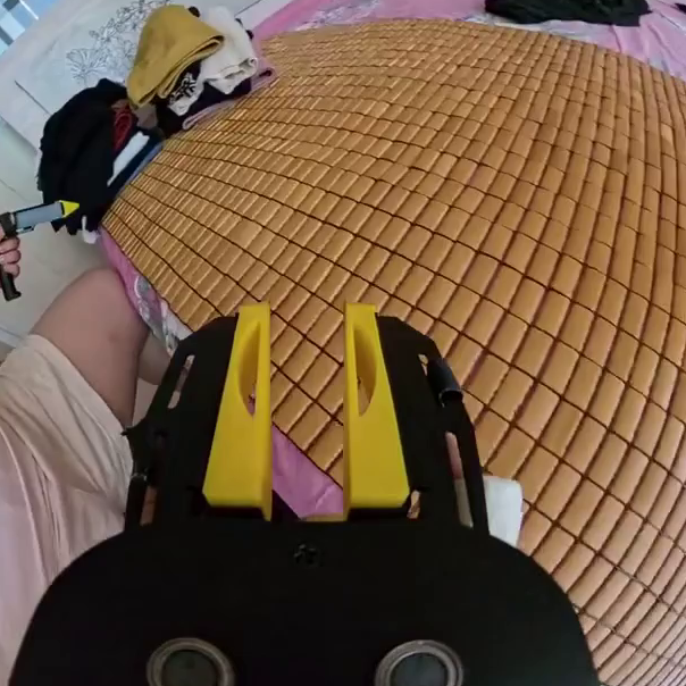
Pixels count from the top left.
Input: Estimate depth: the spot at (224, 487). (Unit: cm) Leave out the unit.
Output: 6.1
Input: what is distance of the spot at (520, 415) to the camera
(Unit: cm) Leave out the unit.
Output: 20.5
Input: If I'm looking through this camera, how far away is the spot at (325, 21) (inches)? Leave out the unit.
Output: 23.8
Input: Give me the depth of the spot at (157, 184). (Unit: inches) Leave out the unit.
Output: 19.2
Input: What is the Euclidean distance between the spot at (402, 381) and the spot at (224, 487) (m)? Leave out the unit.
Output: 0.052
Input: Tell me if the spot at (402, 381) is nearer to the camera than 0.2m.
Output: Yes
